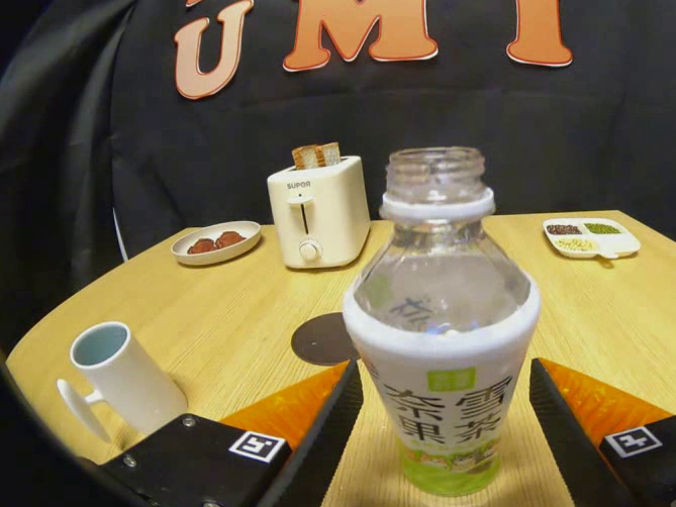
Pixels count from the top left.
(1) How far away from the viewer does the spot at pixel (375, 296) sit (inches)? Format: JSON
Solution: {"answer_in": 4.1}
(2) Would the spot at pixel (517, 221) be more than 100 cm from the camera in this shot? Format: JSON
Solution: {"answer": false}
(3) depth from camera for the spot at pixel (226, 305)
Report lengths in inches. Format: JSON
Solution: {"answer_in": 17.1}
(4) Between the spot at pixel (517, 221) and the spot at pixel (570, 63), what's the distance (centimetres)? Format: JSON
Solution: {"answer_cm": 42.6}
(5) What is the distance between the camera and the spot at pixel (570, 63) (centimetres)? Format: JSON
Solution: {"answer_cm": 45.0}
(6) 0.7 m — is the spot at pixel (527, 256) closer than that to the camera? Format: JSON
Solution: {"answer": true}
